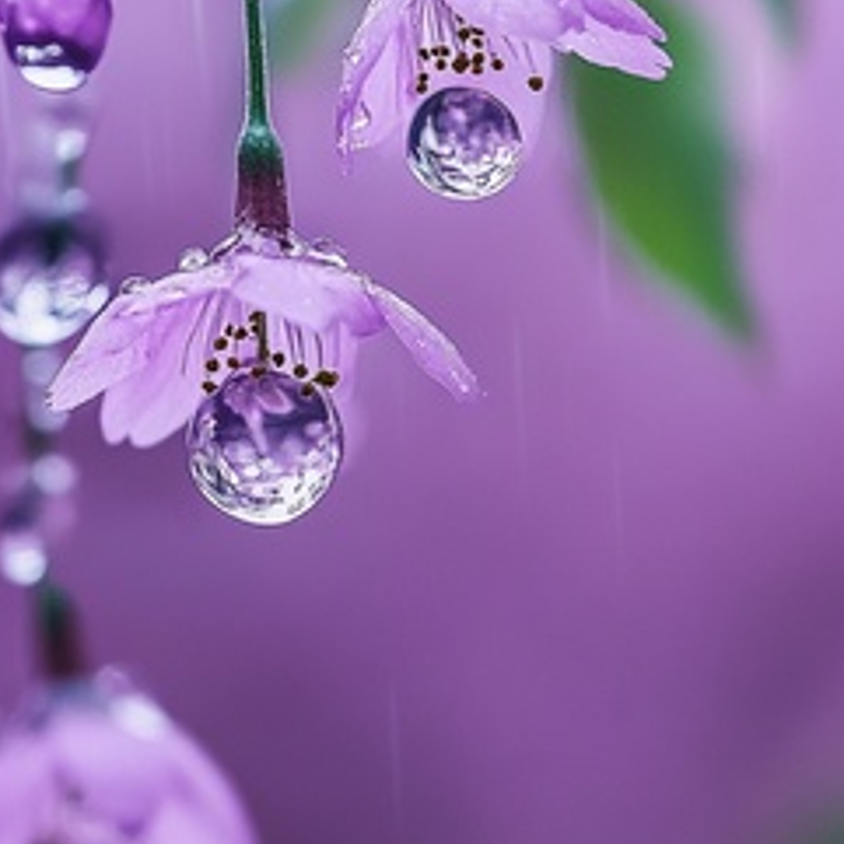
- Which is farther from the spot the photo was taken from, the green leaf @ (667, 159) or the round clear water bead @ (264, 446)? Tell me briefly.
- Looks like the green leaf.
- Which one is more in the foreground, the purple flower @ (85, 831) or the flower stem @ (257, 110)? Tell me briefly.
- The flower stem, I think.
